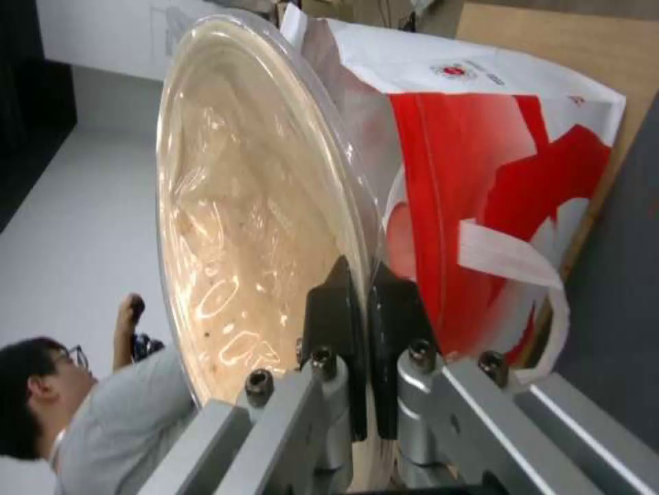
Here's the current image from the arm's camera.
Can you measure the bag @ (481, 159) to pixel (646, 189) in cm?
20.8
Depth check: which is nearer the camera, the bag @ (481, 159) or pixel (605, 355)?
bag @ (481, 159)
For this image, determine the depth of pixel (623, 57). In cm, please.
34.7
